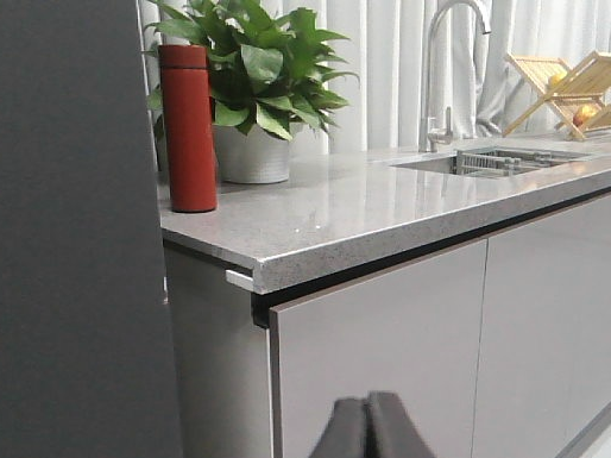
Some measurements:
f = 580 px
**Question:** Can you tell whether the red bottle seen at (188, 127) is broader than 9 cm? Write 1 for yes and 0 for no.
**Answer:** 0

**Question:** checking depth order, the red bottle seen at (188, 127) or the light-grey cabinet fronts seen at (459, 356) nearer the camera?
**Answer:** red bottle

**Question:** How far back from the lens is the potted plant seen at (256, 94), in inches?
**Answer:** 39.7

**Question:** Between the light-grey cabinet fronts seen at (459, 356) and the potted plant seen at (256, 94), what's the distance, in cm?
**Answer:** 57.7

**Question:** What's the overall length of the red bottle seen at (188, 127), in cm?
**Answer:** 23.4

